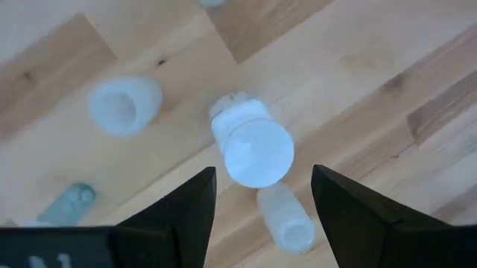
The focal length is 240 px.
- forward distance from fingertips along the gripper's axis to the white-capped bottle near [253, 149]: 0.02 meters.
